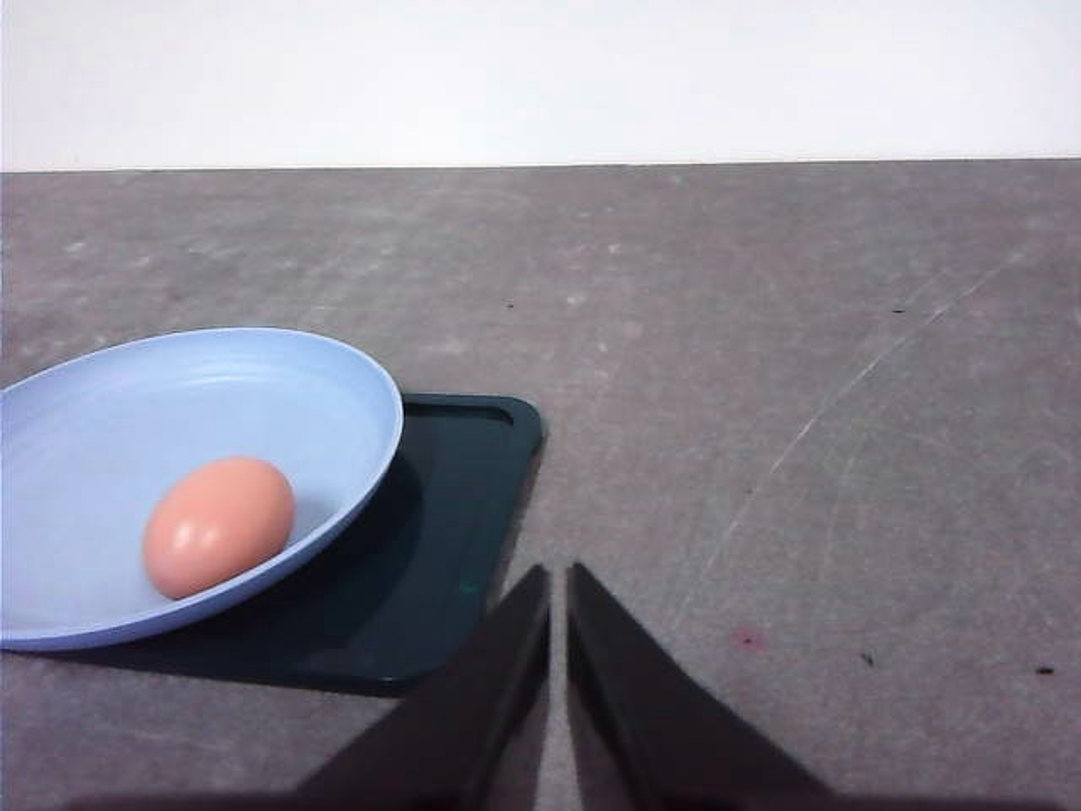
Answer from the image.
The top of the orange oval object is 44 millimetres above the table.
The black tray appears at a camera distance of 274 millimetres.
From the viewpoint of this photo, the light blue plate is 351 millimetres away.
